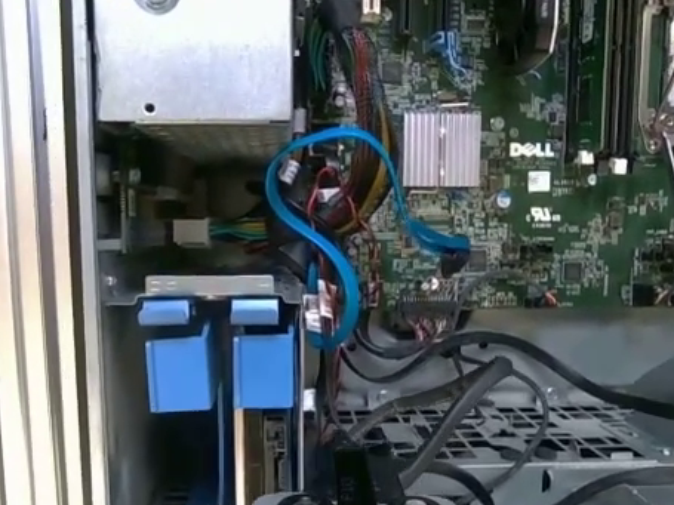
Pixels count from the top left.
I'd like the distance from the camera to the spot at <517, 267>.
That's 13.9 inches.

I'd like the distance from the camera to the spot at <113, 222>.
That's 8.0 inches.

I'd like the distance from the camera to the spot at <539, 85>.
That's 13.7 inches.

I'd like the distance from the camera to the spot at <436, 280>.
That's 13.6 inches.

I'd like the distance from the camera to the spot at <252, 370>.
That's 7.9 inches.

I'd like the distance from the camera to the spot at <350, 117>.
That's 12.4 inches.

